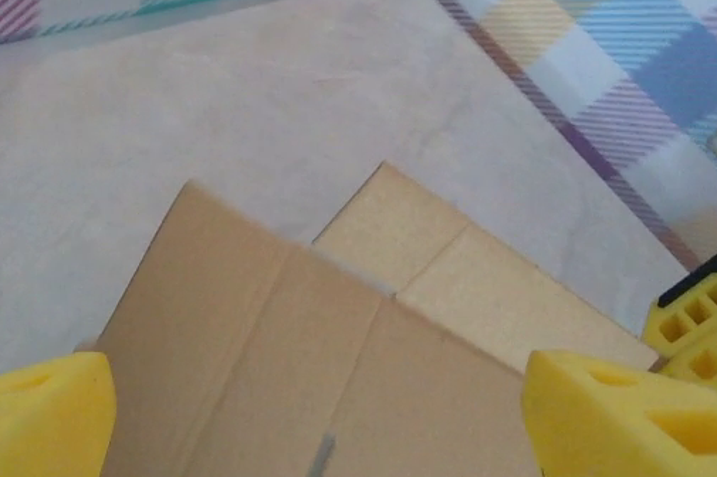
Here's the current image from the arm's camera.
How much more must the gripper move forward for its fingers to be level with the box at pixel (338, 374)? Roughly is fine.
59 mm
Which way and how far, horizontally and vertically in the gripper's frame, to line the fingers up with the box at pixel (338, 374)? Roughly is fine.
right: 7 mm, then down: 60 mm
